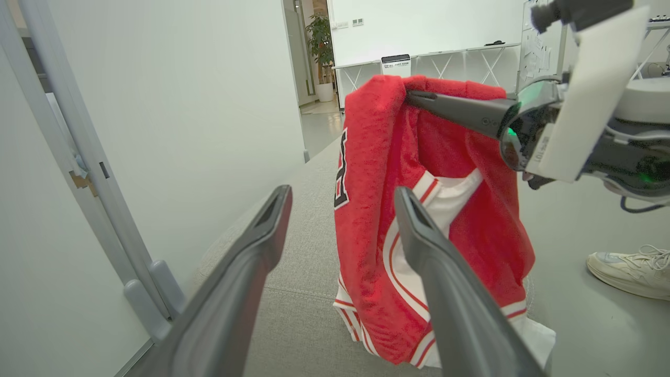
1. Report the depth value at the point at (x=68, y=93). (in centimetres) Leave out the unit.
43.1
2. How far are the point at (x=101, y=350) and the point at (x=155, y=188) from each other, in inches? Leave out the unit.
13.4
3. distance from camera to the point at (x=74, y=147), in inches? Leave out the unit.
17.5
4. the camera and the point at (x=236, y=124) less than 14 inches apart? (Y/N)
N
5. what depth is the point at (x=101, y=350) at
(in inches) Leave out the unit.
18.7
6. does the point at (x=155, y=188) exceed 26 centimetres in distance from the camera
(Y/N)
Y
